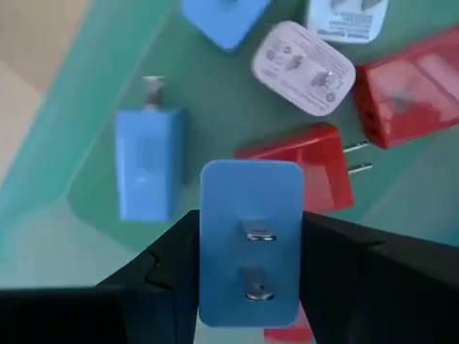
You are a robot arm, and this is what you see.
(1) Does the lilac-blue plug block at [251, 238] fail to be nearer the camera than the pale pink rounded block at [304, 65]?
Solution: No
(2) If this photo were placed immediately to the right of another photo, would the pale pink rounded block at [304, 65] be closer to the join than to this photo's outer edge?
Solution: No
